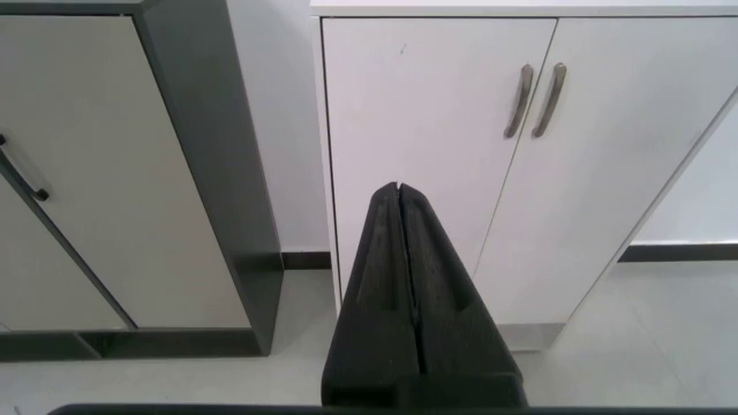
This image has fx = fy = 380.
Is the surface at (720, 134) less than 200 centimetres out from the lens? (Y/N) Y
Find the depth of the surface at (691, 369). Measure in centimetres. 101.3 centimetres
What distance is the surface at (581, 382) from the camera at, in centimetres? 97.9 centimetres
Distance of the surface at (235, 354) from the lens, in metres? 0.972 metres
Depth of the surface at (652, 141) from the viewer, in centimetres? 56.4 centimetres
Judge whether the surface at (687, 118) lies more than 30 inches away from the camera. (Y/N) N
